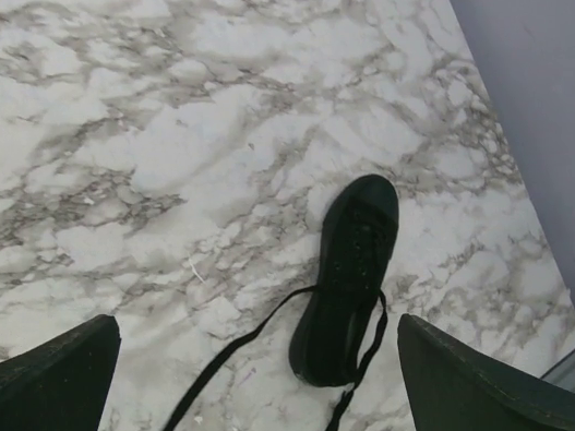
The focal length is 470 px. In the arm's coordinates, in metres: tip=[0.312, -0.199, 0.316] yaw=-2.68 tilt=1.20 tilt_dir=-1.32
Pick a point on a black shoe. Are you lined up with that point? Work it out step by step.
Black shoe: pixel (360, 222)
Where the gripper would land if lowered vertically: (103, 372)
Gap right in the picture: about 0.245 m
Gap up in the picture: about 0.163 m
Picture right, in the arm's axes = (cos(yaw), sin(yaw)) = (cos(-2.68), sin(-2.68)) = (-0.895, -0.445)
Picture up, in the arm's axes = (-sin(yaw), cos(yaw)) = (0.445, -0.895)
Move = gap right * picture right + gap up * picture up = 0.245 * (-0.895, -0.445) + 0.163 * (0.445, -0.895) = (-0.147, -0.255) m
New position = tip + move = (0.312, -0.199) + (-0.147, -0.255) = (0.165, -0.454) m
Distance to move = sqrt((-0.147)^2 + (-0.255)^2) = 0.294 m
Lined up (within 0.02 m)? 0.294 >= 0.02, so no
